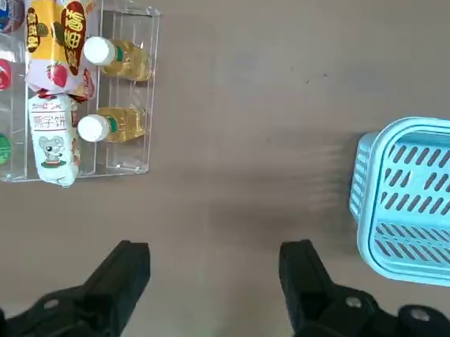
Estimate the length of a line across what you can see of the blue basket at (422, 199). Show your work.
Physical size ~ 24.0 cm
Edge pixels: (417, 117), (417, 282)
Apparent size = 282 - 117 = 165 px
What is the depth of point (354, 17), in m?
0.561
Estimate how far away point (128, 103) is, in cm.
60.7
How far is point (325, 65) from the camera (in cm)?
57.6
